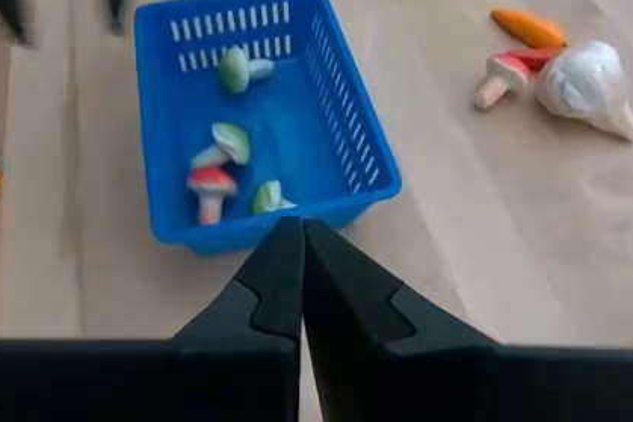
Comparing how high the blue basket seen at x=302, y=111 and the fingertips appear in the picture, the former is higher.
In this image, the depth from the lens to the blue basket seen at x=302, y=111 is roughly 311 mm.
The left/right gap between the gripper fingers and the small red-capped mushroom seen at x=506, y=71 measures 140 mm right.
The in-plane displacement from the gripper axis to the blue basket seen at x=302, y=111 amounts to 17 mm right and 28 mm down.
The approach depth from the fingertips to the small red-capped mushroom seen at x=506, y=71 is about 201 mm.
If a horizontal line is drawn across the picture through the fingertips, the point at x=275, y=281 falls below it.
